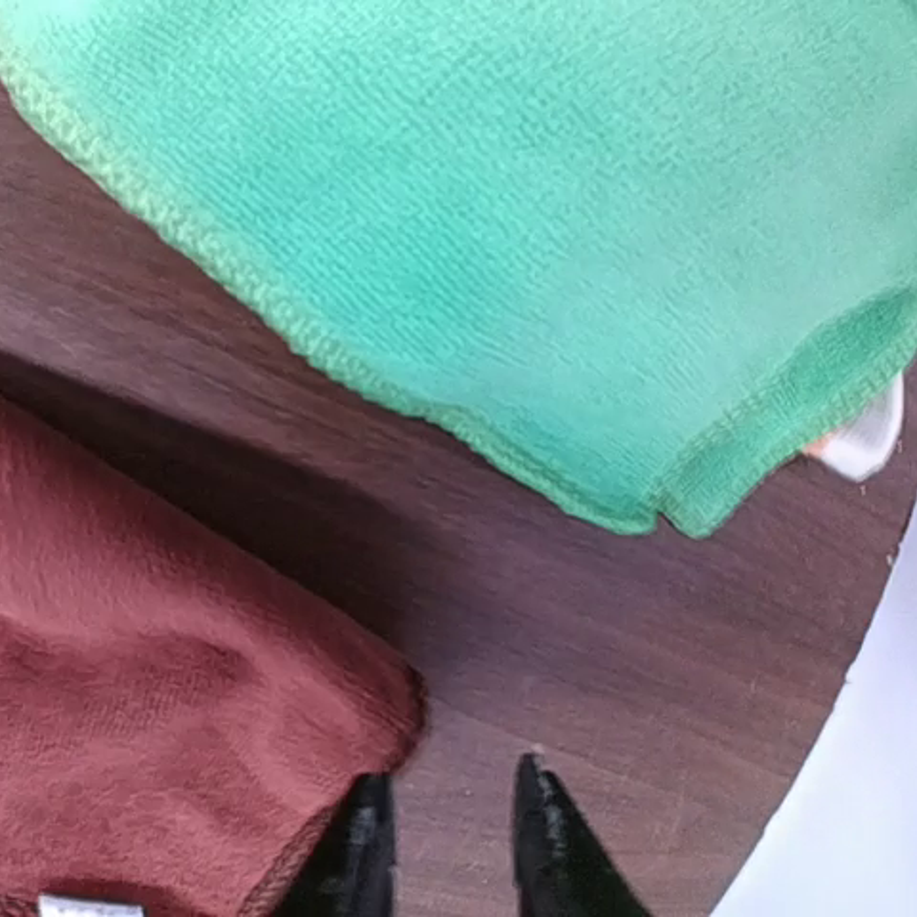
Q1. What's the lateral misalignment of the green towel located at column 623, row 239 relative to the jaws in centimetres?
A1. Right 2.1 centimetres.

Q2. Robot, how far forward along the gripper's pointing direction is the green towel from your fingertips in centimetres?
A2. Approx. 2.0 centimetres.

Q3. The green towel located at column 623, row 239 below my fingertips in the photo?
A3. No.

